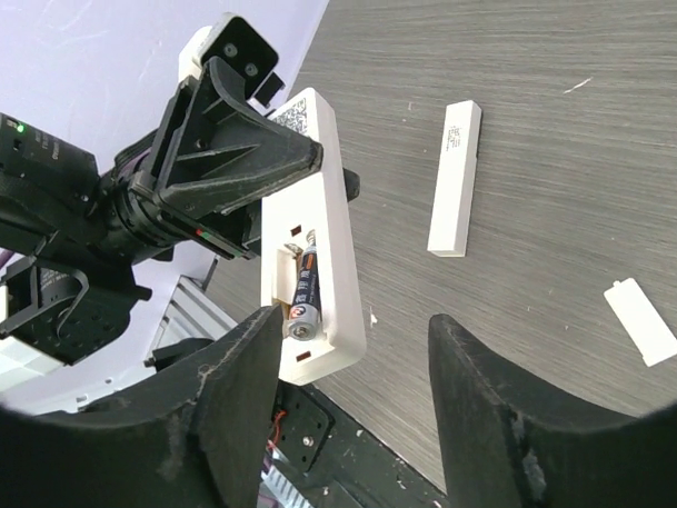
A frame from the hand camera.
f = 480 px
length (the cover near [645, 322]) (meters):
0.06
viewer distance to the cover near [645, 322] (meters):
0.34
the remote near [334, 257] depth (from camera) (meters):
0.18
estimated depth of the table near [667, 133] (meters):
0.37
